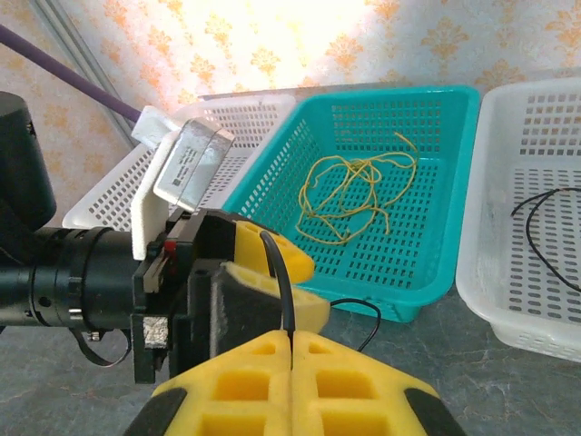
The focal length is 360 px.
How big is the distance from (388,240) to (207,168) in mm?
331

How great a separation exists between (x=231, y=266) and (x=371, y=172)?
38.6cm

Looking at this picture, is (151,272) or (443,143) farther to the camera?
(443,143)

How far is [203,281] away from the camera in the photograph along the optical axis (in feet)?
0.534

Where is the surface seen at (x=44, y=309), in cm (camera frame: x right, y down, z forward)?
(-13.0, 4.9, 18.3)

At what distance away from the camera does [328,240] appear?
0.485m

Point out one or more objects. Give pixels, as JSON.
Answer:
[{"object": "black cable", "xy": [281, 273]}]

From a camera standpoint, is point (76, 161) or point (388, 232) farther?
point (76, 161)

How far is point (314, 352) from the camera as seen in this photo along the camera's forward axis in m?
0.080

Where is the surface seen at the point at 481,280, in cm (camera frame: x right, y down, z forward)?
(16.3, 5.6, 30.6)

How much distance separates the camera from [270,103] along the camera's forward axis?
61.9cm

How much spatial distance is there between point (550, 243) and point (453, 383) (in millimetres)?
194

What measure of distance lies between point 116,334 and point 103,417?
0.106 metres

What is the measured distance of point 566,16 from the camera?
40.9cm

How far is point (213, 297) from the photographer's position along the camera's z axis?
0.521 feet

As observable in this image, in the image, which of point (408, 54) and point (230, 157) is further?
point (230, 157)

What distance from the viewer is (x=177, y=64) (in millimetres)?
689

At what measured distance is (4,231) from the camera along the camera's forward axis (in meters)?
0.162
